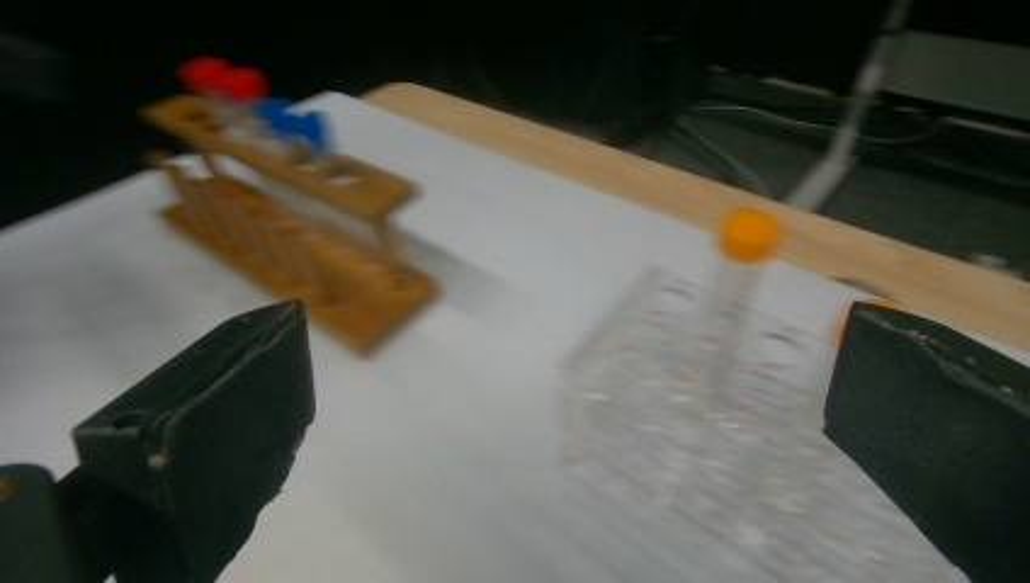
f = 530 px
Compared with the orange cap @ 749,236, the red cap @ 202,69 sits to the left in the photo.
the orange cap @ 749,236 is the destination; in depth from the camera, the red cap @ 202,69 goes closer
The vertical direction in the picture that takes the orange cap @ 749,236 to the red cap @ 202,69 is up.
